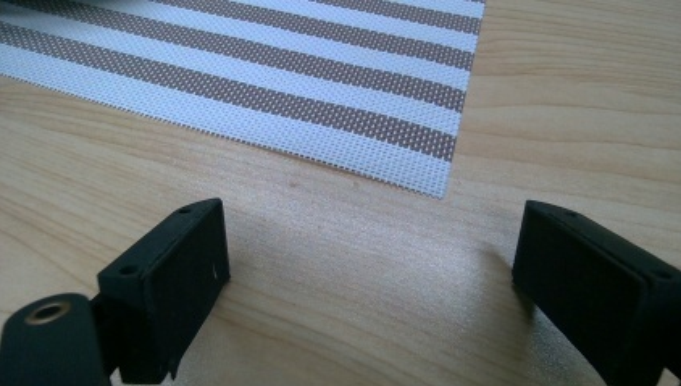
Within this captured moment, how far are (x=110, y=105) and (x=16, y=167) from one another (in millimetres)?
36

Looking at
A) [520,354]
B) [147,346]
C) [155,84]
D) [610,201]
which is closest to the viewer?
[147,346]

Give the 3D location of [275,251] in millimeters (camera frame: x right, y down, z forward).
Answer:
(-19, 17, 104)

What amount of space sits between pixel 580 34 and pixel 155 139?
7.02 inches

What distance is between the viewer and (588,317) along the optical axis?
0.221ft

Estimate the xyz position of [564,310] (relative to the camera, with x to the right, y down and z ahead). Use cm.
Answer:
(4.7, 2.5, 7.3)

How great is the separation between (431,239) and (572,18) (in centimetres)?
13.0

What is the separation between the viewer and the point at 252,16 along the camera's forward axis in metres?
0.15

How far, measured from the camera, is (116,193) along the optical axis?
113mm

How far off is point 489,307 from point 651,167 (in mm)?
79

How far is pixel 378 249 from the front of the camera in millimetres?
104

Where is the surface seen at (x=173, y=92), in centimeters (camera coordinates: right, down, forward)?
(-6.4, -3.8, 13.3)

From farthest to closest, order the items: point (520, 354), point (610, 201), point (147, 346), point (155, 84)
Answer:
point (155, 84) → point (610, 201) → point (520, 354) → point (147, 346)

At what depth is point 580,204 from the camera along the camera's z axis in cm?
11.2

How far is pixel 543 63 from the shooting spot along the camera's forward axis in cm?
14.2

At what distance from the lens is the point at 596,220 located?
109mm

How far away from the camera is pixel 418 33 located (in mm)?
150

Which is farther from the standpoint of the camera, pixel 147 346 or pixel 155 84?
pixel 155 84

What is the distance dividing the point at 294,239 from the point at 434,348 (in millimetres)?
49

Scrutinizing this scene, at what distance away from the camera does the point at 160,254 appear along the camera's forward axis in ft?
0.20

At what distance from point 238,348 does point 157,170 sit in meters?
0.07

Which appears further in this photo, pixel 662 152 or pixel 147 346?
pixel 662 152
